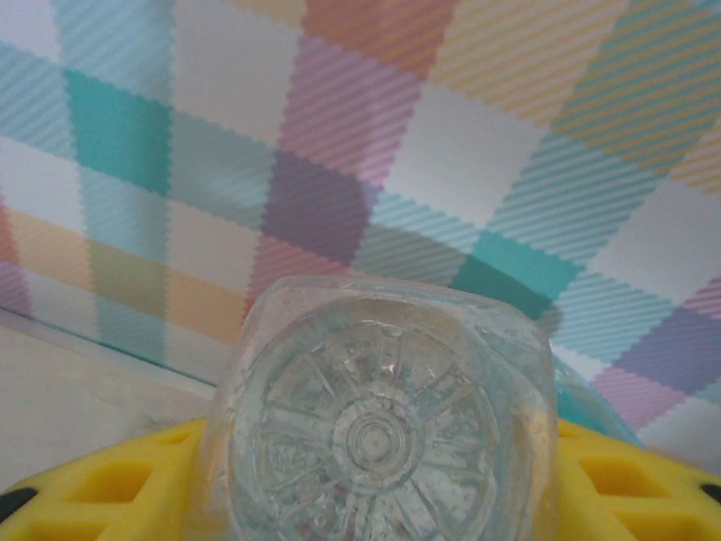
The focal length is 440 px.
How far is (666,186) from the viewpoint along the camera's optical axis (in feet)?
0.989

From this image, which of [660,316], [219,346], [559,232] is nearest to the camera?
[559,232]

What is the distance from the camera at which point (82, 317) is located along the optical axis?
54.0 centimetres

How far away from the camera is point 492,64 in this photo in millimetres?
276

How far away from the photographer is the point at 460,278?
389 mm

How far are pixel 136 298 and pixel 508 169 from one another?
0.411 m

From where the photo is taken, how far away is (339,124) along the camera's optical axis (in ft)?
1.053

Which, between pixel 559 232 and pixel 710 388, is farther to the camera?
pixel 710 388

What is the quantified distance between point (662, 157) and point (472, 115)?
0.128 m

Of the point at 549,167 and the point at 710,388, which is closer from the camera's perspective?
the point at 549,167

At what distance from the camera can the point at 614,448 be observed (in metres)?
0.073

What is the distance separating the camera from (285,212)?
381mm

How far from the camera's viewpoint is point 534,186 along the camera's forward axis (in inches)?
12.63

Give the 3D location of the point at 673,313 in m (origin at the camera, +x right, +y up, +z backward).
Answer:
(0.265, -0.035, -0.366)

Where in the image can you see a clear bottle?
(389,429)

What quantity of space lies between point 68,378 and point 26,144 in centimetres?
26.6

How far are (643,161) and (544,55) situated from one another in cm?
10.1

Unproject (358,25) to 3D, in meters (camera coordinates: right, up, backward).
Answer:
(0.002, 0.155, -0.277)
